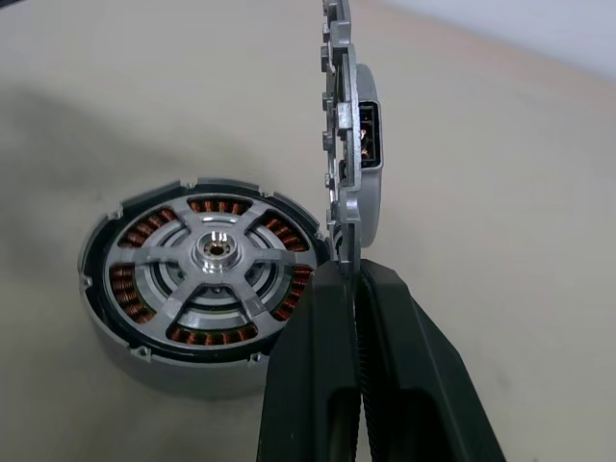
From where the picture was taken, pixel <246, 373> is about 12.4 cm away.
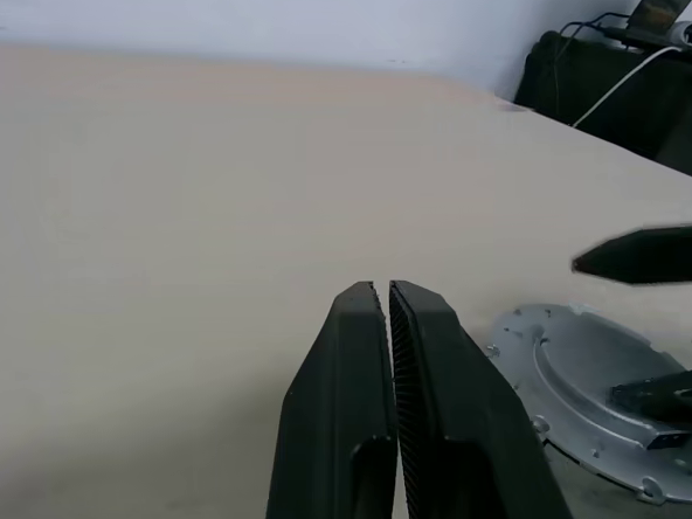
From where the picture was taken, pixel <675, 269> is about 19.4 cm away.
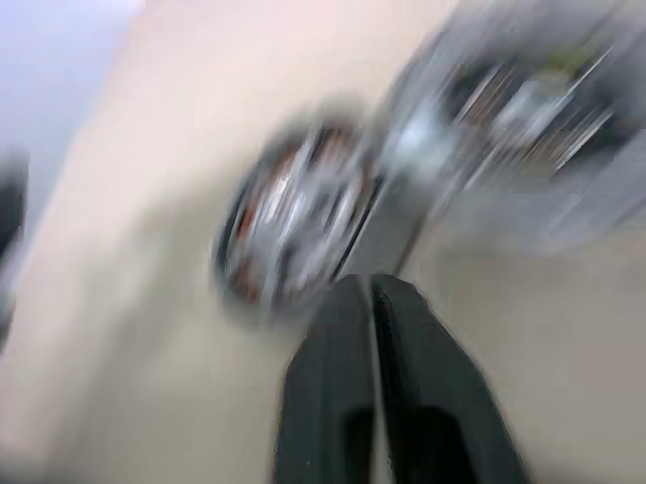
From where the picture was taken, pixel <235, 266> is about 16.2 cm away.
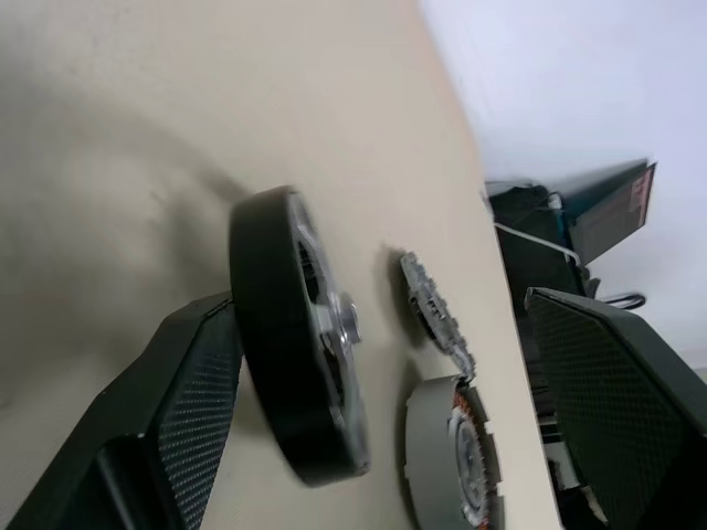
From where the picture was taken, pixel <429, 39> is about 62.5 cm away.
